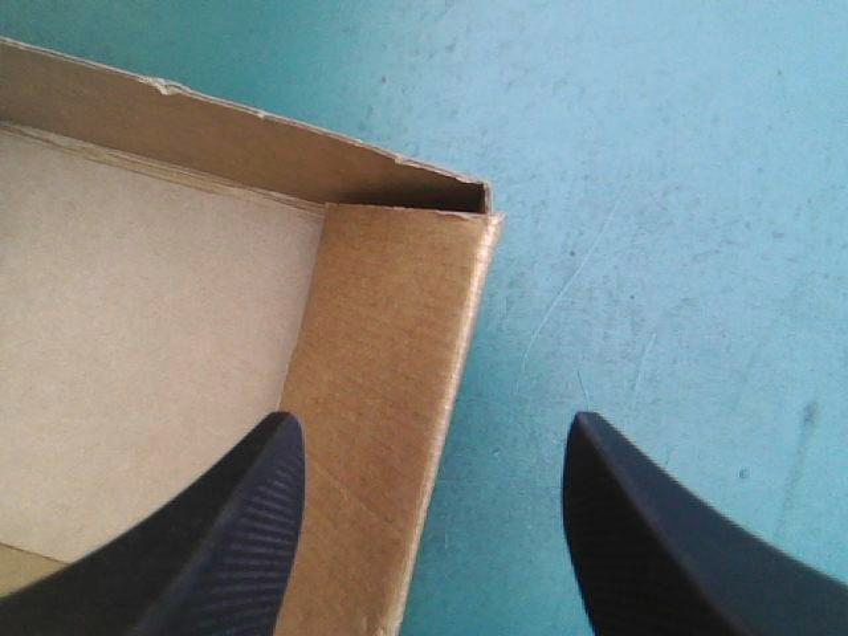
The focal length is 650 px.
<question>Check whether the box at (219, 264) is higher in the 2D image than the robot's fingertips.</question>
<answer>Yes.</answer>
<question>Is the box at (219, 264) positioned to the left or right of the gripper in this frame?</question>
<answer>For the box at (219, 264), it's left.</answer>
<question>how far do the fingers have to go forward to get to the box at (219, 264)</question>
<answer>Still 17.3 cm.</answer>
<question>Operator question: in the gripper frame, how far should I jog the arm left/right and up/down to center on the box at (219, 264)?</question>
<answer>It's 9.2 cm left and 2.0 cm down.</answer>
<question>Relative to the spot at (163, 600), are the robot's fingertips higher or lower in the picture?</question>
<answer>In the picture, the robot's fingertips appear higher than the spot at (163, 600).</answer>
